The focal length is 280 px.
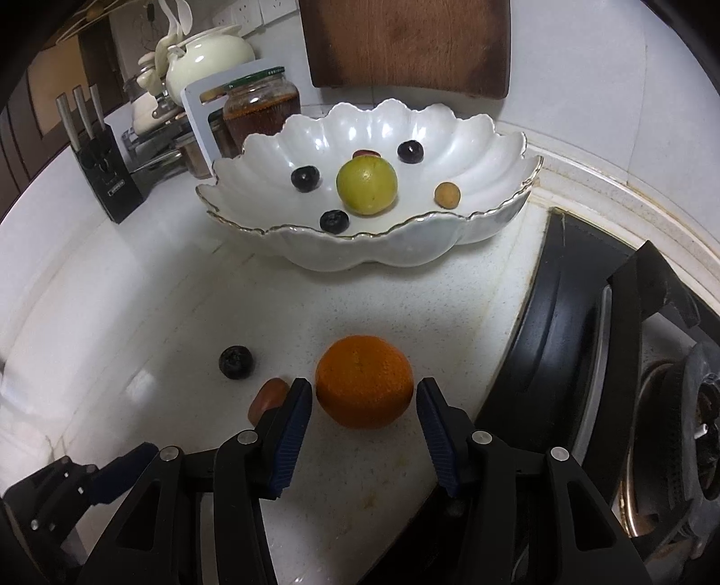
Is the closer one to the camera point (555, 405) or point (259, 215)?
point (555, 405)

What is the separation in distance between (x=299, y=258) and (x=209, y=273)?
4.85 inches

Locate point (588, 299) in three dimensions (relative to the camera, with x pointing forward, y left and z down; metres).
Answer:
(0.152, -0.163, -0.007)

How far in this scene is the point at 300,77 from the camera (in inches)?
12.91

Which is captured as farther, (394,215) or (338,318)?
(394,215)

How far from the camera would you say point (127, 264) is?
27.1 centimetres

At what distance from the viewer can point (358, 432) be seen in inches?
5.11

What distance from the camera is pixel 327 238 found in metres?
0.120

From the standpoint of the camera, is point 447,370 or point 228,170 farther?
point 228,170

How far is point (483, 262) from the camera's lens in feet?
0.618

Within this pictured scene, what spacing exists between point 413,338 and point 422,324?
11 millimetres

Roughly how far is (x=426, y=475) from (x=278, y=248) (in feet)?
0.461

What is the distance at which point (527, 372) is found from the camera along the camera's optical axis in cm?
13.2

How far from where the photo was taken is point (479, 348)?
0.149m

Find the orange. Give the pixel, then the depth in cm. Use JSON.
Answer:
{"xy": [365, 380], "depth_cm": 10.9}

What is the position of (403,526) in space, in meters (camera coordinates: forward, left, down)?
(0.098, -0.018, 0.099)

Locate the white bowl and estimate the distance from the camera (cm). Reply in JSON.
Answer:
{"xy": [360, 252], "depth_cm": 13.7}

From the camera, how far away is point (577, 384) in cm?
12.0

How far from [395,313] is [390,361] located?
6.0 cm
